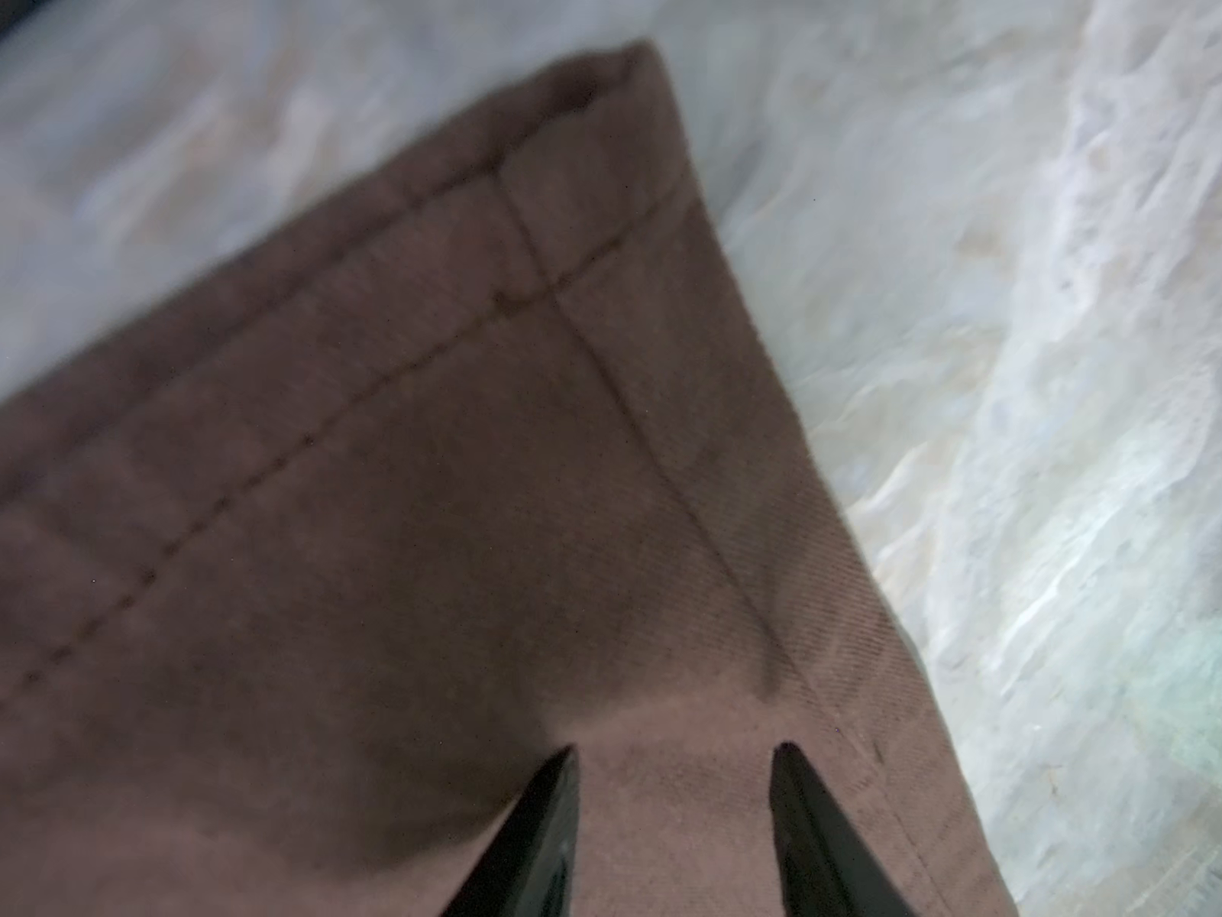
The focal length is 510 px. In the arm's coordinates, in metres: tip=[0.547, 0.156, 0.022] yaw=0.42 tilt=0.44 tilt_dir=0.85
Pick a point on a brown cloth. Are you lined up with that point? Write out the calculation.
Brown cloth: at (415, 520)
Spot straight below the gripper: (649, 734)
Offset right in the picture ≈ -0.035 m
Offset up in the picture ≈ 0.049 m
Picture right, in the arm's axes = (cos(yaw), sin(yaw)) = (cos(0.42), sin(0.42)) = (0.913, 0.408)
Picture up, in the arm's axes = (-sin(yaw), cos(yaw)) = (-0.408, 0.913)
Move = offset right · picture right + offset up · picture up = -0.035 · (0.913, 0.408) + 0.049 · (-0.408, 0.913) = (-0.052, 0.030) m
Goal = tip + move = (0.547, 0.156) + (-0.052, 0.030) = (0.495, 0.186) m
Distance to move = √((-0.052)² + 0.030²) = 0.060 m
Lined up (within 0.02 m)? 0.060 ≥ 0.02, so no
